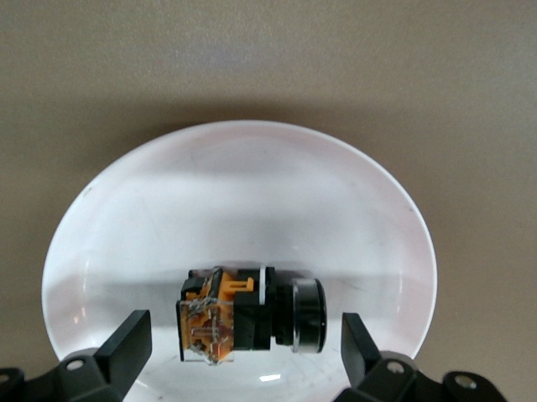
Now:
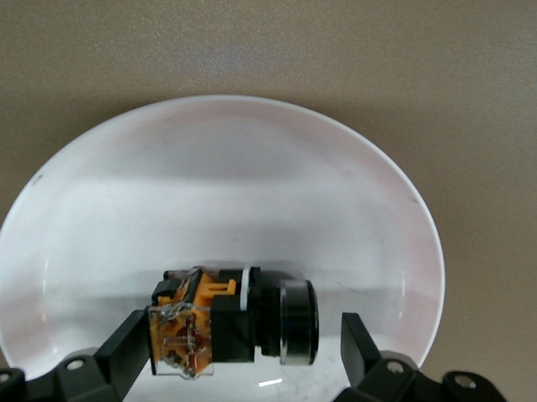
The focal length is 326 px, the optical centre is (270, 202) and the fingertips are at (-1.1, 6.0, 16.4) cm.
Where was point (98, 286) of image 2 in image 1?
[130, 284]
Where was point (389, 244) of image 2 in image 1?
[388, 247]
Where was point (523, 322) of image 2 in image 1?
[509, 318]
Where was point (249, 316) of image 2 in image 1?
[266, 309]
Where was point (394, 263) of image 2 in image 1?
[393, 264]
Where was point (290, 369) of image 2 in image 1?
[300, 357]
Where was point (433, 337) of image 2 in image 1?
[426, 330]
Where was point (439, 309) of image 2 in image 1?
[432, 305]
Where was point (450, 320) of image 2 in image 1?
[442, 315]
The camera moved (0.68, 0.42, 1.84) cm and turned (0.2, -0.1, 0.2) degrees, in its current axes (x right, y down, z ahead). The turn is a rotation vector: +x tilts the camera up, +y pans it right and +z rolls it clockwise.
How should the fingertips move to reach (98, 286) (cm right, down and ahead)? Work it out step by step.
Same point in image 1: (130, 284)
Lens distortion: small
With the camera's turn undone = (130, 284) rotated by (-0.2, 0.1, -0.2) degrees = (131, 286)
Parallax in x = 131 − 98 = 33 px
Pixels from centre = 131 − 270 = -139 px
Depth = (focal length × move right − pixels from centre × move ahead) / parallax = (326 × 0.68 − (-139) × 1.84) / 33 = (221.68 − (-255.76)) / 33 = 477.44 / 33 = 14.5 cm
Right of the camera = (x − centre x) × depth / focal length = (98 − 270) × 14.5 / 326 = -7.7 cm
Down from the camera = (y − centre y) × depth / focal length = (286 − 202) × 14.5 / 326 = 3.7 cm
From the fingertips = (right, down, depth) − fingertips = (-7.7, 3.7, 14.5) − (-1.1, 6.0, 16.4) = (-6.6, -2.3, -1.9) cm
Would the fingertips close on that exact spot? no
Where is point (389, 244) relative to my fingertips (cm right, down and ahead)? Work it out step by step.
Same point in image 1: (388, 247)
Lens distortion: small
With the camera's turn undone = (388, 247) rotated by (-0.2, 0.1, -0.2) degrees = (389, 248)
Parallax in y = 248 − 244 = 4 px, too small to triangulate
Depth ≈ 14.6 cm
Right of the camera = (x − centre x) × depth / focal length = (389 − 270) × 14.6 / 326 = 5.3 cm
Down from the camera = (y − centre y) × depth / focal length = (244 − 202) × 14.6 / 326 = 1.9 cm
From the fingertips = (right, down, depth) − fingertips = (5.3, 1.9, 14.6) − (-1.1, 6.0, 16.4) = (6.4, -4.1, -1.8) cm
Would the fingertips close on that exact spot? no
